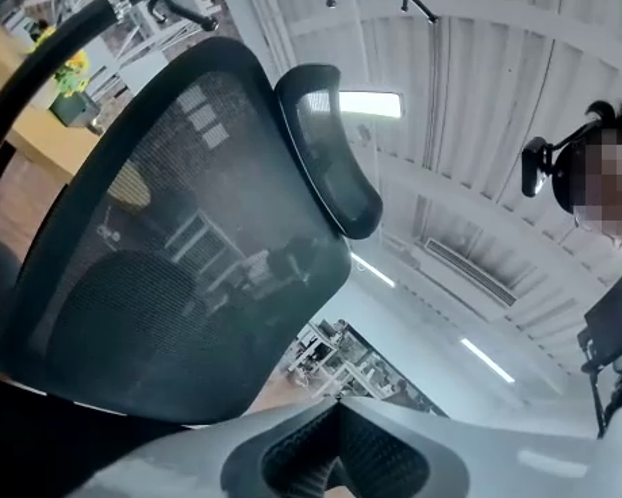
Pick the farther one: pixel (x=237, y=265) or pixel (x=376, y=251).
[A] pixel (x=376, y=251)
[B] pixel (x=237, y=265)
A

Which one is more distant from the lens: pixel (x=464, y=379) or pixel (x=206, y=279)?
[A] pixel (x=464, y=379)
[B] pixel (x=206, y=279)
A

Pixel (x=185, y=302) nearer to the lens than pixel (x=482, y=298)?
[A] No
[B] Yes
B

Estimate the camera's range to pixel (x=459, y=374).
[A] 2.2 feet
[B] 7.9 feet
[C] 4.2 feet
B

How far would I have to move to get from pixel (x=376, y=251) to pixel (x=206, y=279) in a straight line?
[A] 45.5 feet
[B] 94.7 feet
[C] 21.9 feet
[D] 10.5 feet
D

